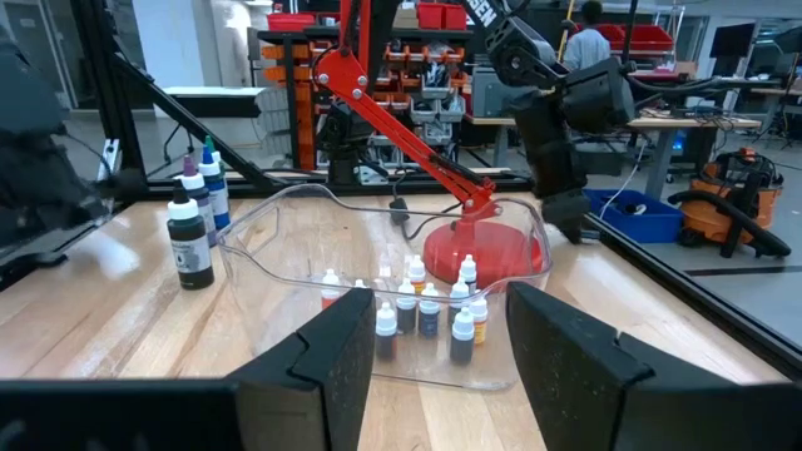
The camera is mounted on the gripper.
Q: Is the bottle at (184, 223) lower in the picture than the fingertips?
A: no
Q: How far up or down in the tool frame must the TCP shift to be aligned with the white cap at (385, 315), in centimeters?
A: down 10.7 centimeters
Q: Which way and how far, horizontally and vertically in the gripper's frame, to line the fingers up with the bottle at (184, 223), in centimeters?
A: left 23.7 centimeters / down 8.7 centimeters
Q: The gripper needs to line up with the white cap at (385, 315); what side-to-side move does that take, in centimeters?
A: left 2.3 centimeters
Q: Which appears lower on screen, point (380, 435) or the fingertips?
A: point (380, 435)
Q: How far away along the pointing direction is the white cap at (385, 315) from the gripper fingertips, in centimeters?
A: roughly 15.7 centimeters
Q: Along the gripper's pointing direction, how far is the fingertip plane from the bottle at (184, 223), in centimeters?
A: roughly 29.6 centimeters
